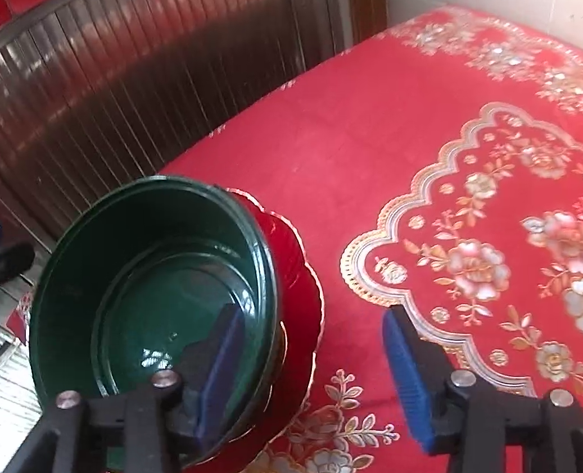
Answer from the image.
Question: Which is closer to where the photo was taken from, the spot at pixel (x=495, y=272) or the spot at pixel (x=344, y=151)?
A) the spot at pixel (x=344, y=151)
B) the spot at pixel (x=495, y=272)
Answer: B) the spot at pixel (x=495, y=272)

Question: How far off is the spot at pixel (x=401, y=263) from whoever took this picture?
A) 9.1 inches
B) 6.0 inches
C) 14.0 inches
Answer: A) 9.1 inches

Question: which is deeper the spot at pixel (x=387, y=108) or the spot at pixel (x=82, y=324)
A) the spot at pixel (x=387, y=108)
B) the spot at pixel (x=82, y=324)
Answer: A) the spot at pixel (x=387, y=108)

Question: what is distance of the spot at pixel (x=115, y=143) to the camera
A) 19.4 inches
B) 39.9 inches
C) 81.8 inches
D) 9.5 inches
Answer: A) 19.4 inches

Question: Distance of the spot at pixel (x=319, y=25) from the lens?
A) 35.9 inches
B) 52.4 inches
C) 24.5 inches
D) 16.8 inches
Answer: C) 24.5 inches

Question: The spot at pixel (x=319, y=25) is how far from the spot at pixel (x=115, y=143)?
A) 59.3 inches
B) 33.0 inches
C) 18.3 inches
Answer: C) 18.3 inches

